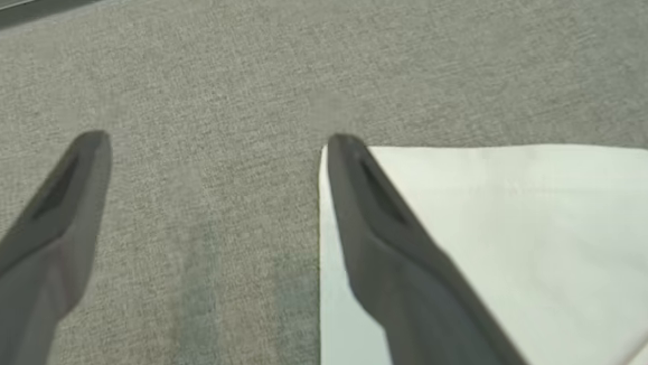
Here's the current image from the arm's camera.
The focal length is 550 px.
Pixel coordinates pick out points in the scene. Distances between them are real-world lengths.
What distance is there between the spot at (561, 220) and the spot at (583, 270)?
18 mm

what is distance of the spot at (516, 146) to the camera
222 mm

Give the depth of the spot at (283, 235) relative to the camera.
207 mm

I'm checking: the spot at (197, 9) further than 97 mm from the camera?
Yes

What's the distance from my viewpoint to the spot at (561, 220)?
211 mm

